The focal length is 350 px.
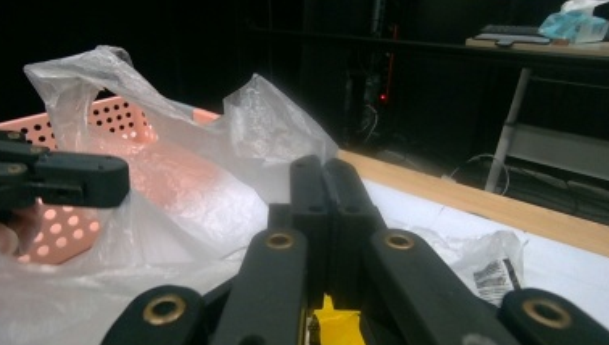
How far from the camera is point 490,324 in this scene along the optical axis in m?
0.051

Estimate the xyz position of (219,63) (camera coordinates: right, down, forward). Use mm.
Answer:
(-338, -434, 1388)

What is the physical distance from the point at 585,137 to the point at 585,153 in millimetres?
63

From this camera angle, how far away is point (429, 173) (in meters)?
1.746

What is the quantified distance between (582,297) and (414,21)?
180.6 centimetres

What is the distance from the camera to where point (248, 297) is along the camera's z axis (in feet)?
0.183

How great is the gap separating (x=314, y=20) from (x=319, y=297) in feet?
4.907

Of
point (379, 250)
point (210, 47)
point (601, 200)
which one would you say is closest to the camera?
point (379, 250)

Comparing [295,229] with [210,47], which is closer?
[295,229]

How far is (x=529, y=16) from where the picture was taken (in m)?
1.445

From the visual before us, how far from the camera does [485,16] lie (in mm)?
1563

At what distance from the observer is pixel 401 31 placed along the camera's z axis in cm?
188.6

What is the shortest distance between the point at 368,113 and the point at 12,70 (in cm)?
156.6

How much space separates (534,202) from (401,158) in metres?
0.621

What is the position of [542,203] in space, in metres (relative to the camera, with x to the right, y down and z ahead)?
(1.065, 0.142, 1.603)

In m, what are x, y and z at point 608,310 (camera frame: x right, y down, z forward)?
(0.225, 0.103, 0.267)

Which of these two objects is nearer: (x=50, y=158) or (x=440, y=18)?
(x=50, y=158)

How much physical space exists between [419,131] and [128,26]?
4.635 ft

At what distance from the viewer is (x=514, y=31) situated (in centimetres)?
119.8

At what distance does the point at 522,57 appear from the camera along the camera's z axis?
0.887 m

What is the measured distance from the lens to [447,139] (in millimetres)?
1740

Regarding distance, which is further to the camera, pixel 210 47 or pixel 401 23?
pixel 401 23

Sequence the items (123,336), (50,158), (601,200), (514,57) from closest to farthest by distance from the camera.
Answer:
(123,336)
(50,158)
(514,57)
(601,200)
